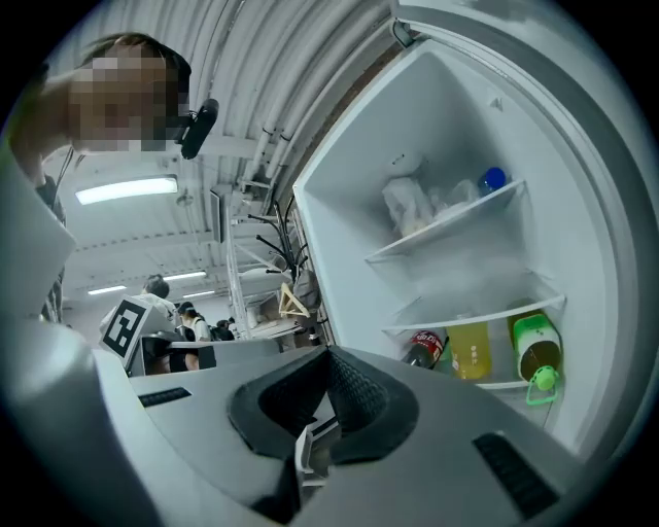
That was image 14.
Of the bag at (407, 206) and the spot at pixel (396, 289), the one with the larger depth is the spot at pixel (396, 289).
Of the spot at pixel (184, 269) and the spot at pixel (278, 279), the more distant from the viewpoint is the spot at pixel (184, 269).
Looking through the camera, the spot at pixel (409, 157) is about 0.345 m away.
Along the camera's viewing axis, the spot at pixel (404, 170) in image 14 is 0.384 m out.
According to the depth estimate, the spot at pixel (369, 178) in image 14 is 0.415 m from the camera.
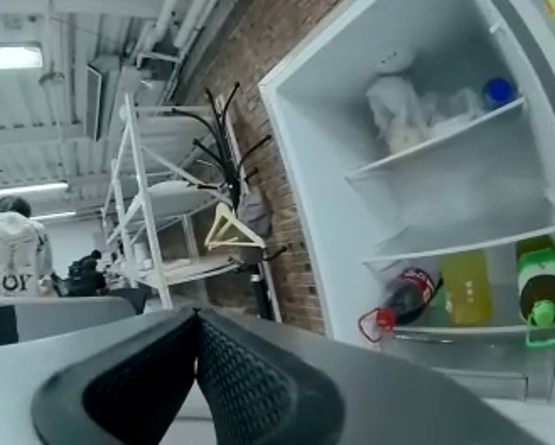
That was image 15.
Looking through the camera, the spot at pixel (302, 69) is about 0.498 m away.
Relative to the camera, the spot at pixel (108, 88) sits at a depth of 1.797 m.
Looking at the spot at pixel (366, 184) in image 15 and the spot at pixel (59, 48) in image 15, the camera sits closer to the spot at pixel (366, 184) in image 15.
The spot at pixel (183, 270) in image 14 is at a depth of 3.324 m.
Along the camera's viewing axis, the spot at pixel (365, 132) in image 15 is 0.771 m out.
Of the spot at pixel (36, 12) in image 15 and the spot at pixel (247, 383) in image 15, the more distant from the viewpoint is the spot at pixel (36, 12) in image 15.
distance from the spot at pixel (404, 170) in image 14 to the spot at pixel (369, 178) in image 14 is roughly 0.110 m
